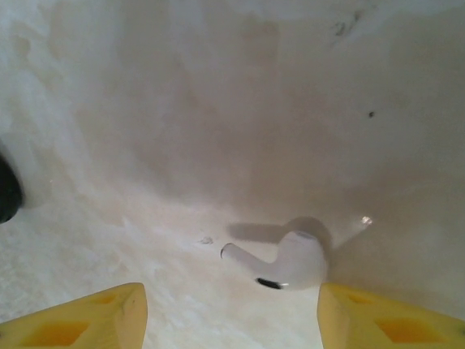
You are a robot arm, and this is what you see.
[INFO] the whitish earbud at [299, 267] horizontal side vs hand: Right
[INFO] viewer distance to the whitish earbud at [299, 267]: 10 cm
